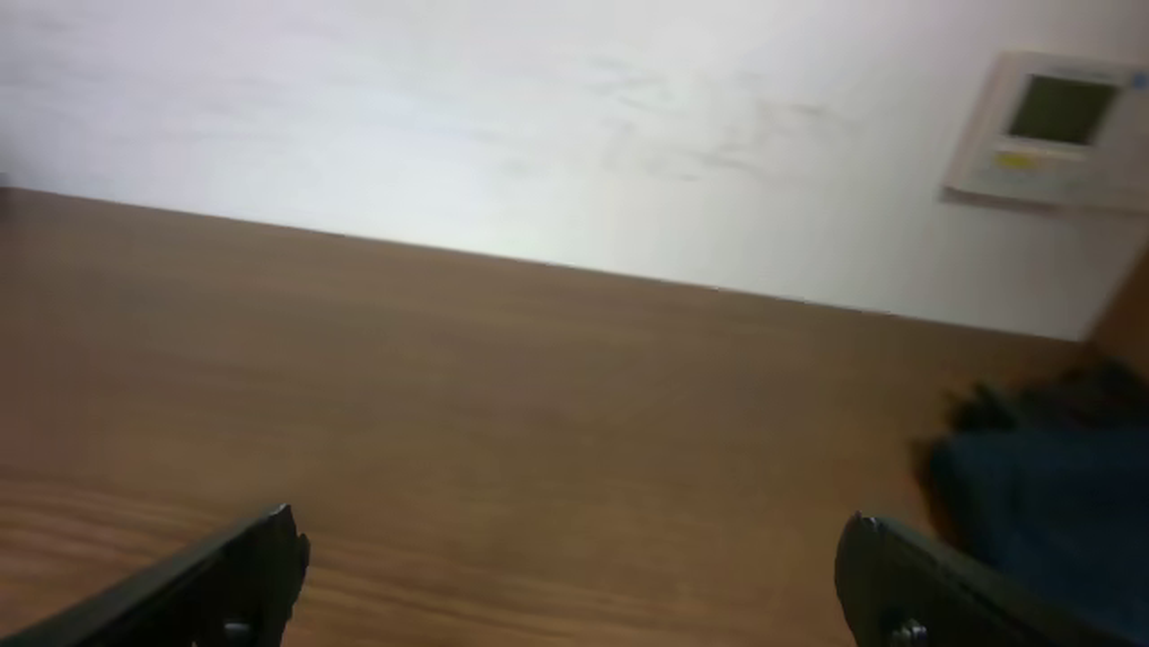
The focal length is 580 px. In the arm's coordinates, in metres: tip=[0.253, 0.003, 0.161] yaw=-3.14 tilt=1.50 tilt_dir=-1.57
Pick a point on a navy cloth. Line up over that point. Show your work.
Navy cloth: at (1043, 493)
Spot straight below the gripper: below the image
Error right in the image: about 0.304 m
Error up in the image: about 0.193 m
Image right, in the arm's axes = (cos(yaw), sin(yaw)) = (cos(-3.14), sin(-3.14)) = (-1.000, -0.002)
Image up, in the arm's axes = (-sin(yaw), cos(yaw)) = (0.002, -1.000)
Move = error right * image right + error up * image up = 0.304 * (-1.000, -0.002) + 0.193 * (0.002, -1.000) = (-0.304, -0.194) m
Goal = tip + move = (0.253, 0.003) + (-0.304, -0.194) = (-0.051, -0.191) m
Length of the move = sqrt((-0.304)^2 + (-0.194)^2) = 0.361 m
Lined up to begin with (within 0.02 m)? 0.361 >= 0.02, so no
